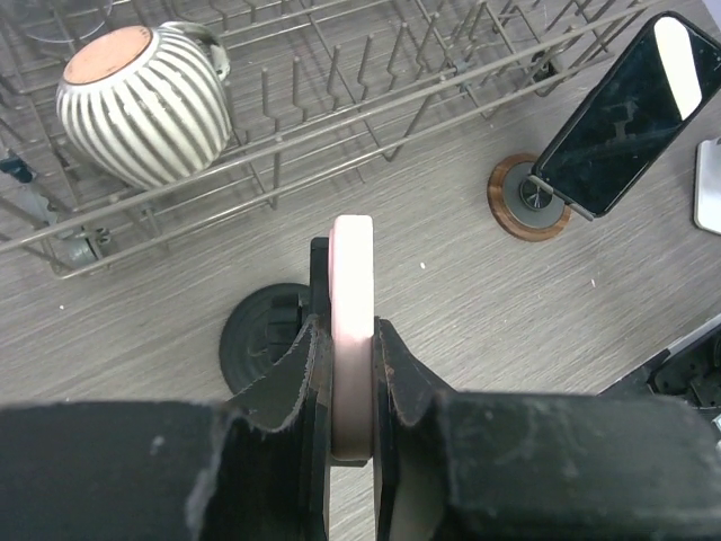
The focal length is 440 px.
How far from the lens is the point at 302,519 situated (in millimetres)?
73

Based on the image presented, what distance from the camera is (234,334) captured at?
35.4 centimetres

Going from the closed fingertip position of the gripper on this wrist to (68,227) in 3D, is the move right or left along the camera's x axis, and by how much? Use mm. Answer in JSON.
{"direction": "left", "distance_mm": 135}

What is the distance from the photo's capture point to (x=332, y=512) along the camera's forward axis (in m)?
0.361

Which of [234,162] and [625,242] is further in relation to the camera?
[625,242]

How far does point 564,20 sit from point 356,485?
0.550 meters

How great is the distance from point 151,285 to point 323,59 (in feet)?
0.882

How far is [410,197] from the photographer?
0.428m

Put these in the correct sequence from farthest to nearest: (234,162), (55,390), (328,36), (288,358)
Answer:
(328,36), (55,390), (234,162), (288,358)

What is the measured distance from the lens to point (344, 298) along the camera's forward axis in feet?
0.419

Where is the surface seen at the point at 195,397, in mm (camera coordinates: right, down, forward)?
(-134, 100, 356)

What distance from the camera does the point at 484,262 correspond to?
1.418 feet

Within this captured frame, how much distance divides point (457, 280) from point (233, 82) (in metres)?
0.279

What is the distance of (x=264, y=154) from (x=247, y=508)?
21.2cm

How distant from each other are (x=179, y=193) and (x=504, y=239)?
30.8cm

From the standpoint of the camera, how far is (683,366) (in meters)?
0.448

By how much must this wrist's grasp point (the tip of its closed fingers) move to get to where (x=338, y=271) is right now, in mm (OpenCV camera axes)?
(-3, -19, -19)

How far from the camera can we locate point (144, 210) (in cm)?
35.5

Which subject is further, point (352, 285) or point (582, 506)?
point (352, 285)

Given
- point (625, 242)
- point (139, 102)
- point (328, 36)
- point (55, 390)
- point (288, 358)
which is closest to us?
point (288, 358)

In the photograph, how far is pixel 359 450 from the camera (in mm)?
119

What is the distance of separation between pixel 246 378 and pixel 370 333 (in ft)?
0.829

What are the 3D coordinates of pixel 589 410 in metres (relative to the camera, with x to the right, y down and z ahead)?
(0.018, 0.011, 0.034)

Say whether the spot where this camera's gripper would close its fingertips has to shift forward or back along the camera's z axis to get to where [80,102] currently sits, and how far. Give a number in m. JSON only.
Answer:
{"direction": "forward", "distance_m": 0.103}

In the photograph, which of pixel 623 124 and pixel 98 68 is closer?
pixel 98 68

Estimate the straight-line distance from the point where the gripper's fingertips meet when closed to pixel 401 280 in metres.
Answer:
0.265

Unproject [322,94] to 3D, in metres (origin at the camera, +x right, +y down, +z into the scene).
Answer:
(-0.038, -0.173, 0.427)
